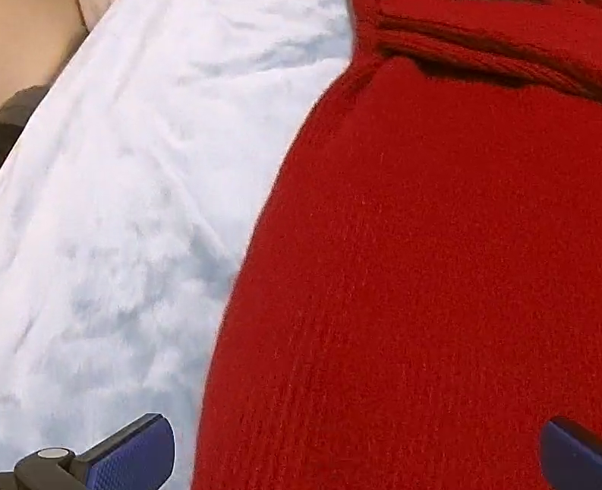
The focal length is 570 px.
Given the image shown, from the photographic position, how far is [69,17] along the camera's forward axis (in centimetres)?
107.3

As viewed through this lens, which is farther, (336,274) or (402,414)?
(336,274)

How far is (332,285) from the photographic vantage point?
307mm

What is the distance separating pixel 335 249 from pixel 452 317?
0.252 feet

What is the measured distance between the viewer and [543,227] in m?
0.336

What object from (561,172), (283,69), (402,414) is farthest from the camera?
(283,69)

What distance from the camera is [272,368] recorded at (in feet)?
0.900

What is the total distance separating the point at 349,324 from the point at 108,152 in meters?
0.215

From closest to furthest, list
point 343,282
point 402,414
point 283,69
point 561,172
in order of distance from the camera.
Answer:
point 402,414 → point 343,282 → point 561,172 → point 283,69

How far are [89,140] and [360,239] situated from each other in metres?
0.215

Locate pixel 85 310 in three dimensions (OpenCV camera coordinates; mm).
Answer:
(-128, 36, 314)

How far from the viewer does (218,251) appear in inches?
13.04

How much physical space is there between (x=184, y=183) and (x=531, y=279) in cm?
22.6

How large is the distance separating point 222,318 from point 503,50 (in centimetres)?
31.5

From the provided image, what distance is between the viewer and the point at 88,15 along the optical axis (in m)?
1.036

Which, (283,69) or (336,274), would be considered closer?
(336,274)

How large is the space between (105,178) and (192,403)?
0.173 m

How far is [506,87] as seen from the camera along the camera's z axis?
0.426 metres

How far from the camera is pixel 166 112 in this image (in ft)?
1.323

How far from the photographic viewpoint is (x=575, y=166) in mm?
371

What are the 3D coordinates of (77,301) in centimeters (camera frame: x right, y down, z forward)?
(-13.4, 3.1, 31.8)

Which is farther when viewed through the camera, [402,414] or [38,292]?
[38,292]

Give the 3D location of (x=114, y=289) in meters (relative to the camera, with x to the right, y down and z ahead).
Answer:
(-0.111, 0.025, 0.322)
